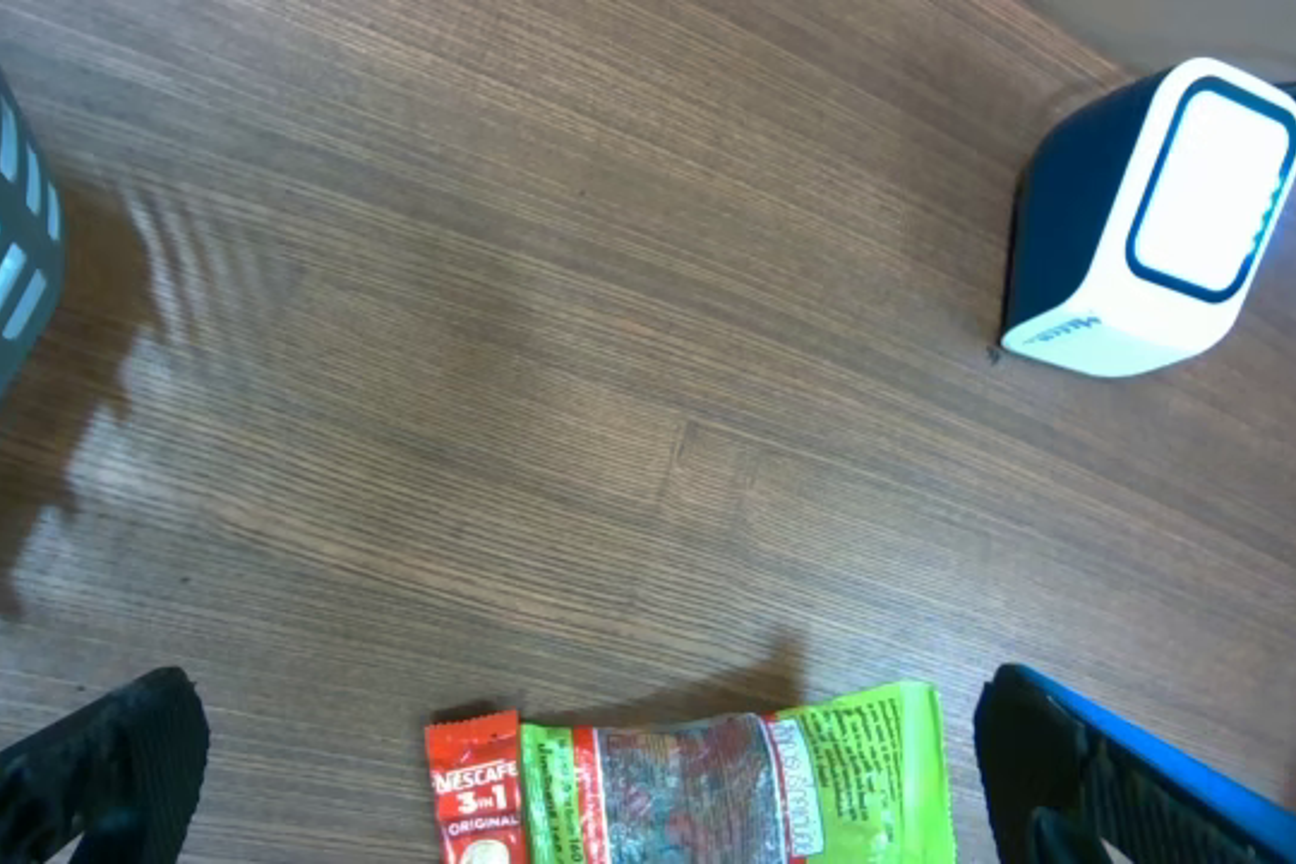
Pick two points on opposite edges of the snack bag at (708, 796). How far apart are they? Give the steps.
Real size: about 16.3 cm
Endpoints: (526, 817), (943, 770)
Apparent size = sqrt((943 - 526)^2 + (817 - 770)^2) = 420 px
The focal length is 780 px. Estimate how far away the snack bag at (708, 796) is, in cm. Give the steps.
Distance from the camera = focal length * real size / apparent size = 780 * 16.3 / 420 = 30.3 cm
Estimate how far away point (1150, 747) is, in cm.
7.2
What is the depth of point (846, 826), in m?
0.283
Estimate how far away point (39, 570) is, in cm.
25.6
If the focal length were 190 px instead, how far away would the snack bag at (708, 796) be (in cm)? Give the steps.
Distance from the camera = focal length * real size / apparent size = 190 * 16.3 / 420 = 7.4 cm
